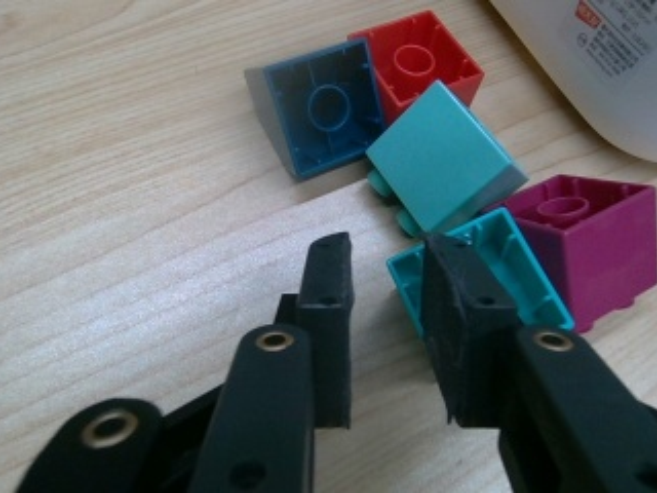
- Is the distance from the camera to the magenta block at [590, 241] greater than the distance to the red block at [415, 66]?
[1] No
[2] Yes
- [1]
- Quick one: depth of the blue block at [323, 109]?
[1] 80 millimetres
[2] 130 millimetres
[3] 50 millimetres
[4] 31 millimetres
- [2]
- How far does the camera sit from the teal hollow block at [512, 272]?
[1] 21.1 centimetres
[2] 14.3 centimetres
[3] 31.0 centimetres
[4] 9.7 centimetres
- [4]
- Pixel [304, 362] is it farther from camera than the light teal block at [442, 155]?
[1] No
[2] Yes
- [1]
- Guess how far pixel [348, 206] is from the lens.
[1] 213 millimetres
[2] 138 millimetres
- [2]
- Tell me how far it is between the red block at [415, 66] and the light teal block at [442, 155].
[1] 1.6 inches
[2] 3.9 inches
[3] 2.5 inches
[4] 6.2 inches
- [1]
